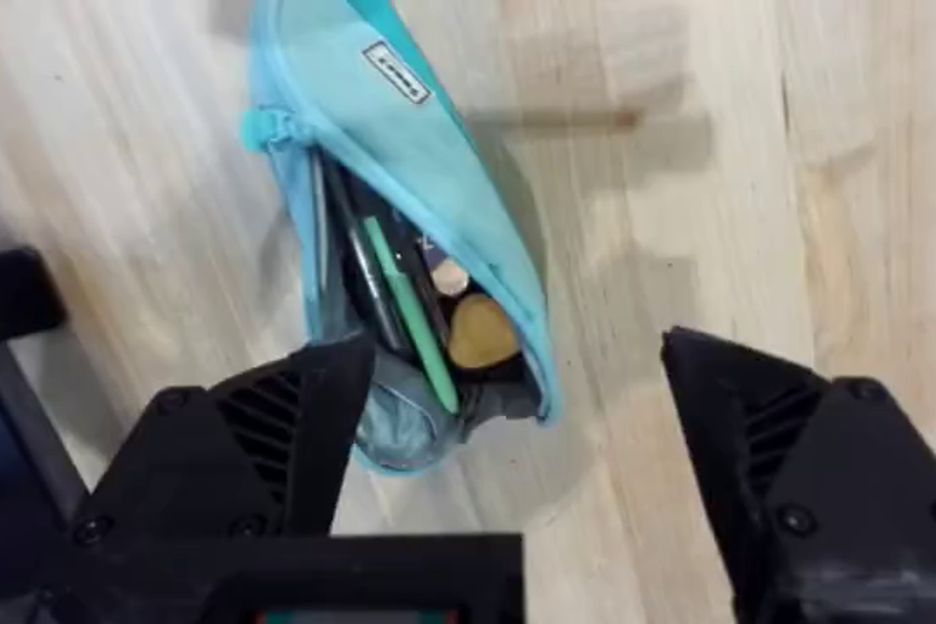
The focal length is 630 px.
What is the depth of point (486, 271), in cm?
25.7
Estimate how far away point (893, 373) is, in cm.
38.6
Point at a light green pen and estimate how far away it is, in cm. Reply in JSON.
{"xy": [409, 312], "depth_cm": 31.5}
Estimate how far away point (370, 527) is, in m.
0.406
